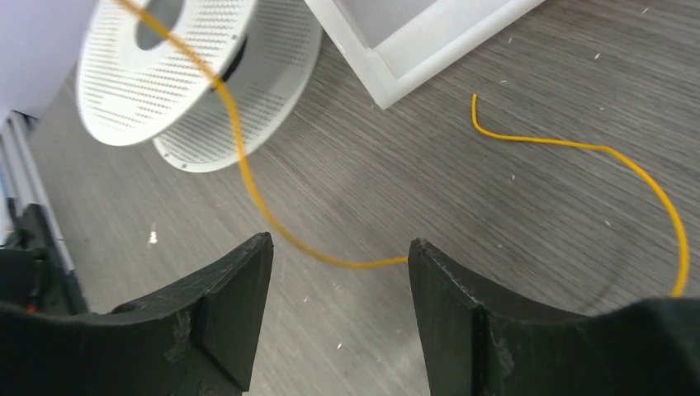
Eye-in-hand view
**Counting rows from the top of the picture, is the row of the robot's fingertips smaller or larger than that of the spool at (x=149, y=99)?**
Larger

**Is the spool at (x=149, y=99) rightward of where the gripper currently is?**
No

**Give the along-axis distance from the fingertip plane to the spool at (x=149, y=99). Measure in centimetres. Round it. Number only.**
12

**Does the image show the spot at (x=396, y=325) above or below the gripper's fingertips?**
Below

